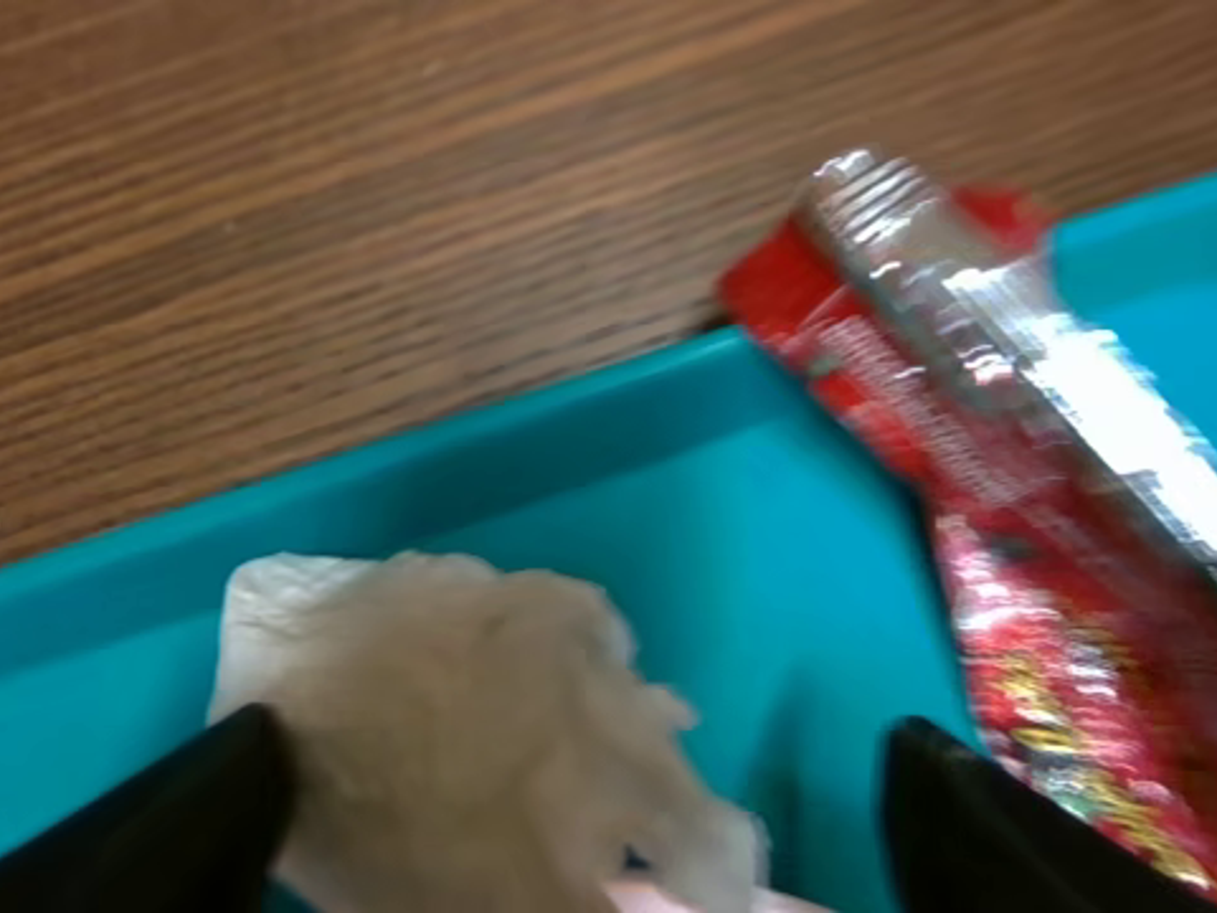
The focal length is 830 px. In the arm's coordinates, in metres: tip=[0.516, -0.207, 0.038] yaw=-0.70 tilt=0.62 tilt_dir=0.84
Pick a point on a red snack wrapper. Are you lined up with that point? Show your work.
Red snack wrapper: pixel (1068, 511)
Spot straight below the gripper: (579, 751)
Gap right in the image ~ 0.063 m
Gap up in the image ~ 0.029 m
Image right, in the arm's axes = (cos(yaw), sin(yaw)) = (cos(-0.70), sin(-0.70)) = (0.765, -0.644)
Image up, in the arm's axes = (-sin(yaw), cos(yaw)) = (0.644, 0.765)
Move = gap right * image right + gap up * image up = 0.063 * (0.765, -0.644) + 0.029 * (0.644, 0.765) = (0.067, -0.018) m
Goal = tip + move = (0.516, -0.207) + (0.067, -0.018) = (0.583, -0.225) m
Distance to move = sqrt(0.067**2 + (-0.018)**2) = 0.069 m
Lined up (within 0.02 m)? 0.069 >= 0.02, so no
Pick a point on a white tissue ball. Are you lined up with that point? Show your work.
White tissue ball: pixel (447, 724)
Spot straight below the gripper: (579, 751)
Gap right in the image ~ -0.015 m
Gap up in the image ~ 0.003 m
Image right, in the arm's axes = (cos(yaw), sin(yaw)) = (cos(-0.70), sin(-0.70)) = (0.765, -0.644)
Image up, in the arm's axes = (-sin(yaw), cos(yaw)) = (0.644, 0.765)
Move = gap right * image right + gap up * image up = -0.015 * (0.765, -0.644) + 0.003 * (0.644, 0.765) = (-0.010, 0.012) m
Goal = tip + move = (0.516, -0.207) + (-0.010, 0.012) = (0.506, -0.195) m
Distance to move = sqrt((-0.010)**2 + 0.012**2) = 0.016 m
Lined up (within 0.02 m)? 0.016 < 0.02, so yes
